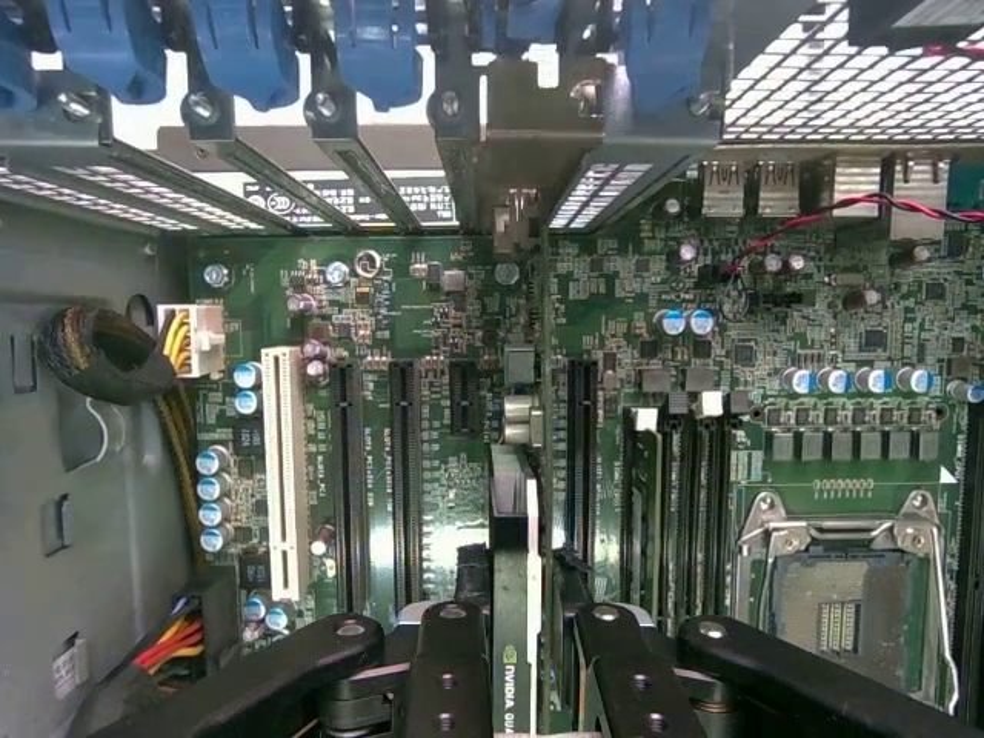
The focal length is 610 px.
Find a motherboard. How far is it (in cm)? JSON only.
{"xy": [740, 434], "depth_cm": 21.4}
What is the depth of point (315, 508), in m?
0.214
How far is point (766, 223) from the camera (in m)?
0.204
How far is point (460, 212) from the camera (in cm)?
17.6
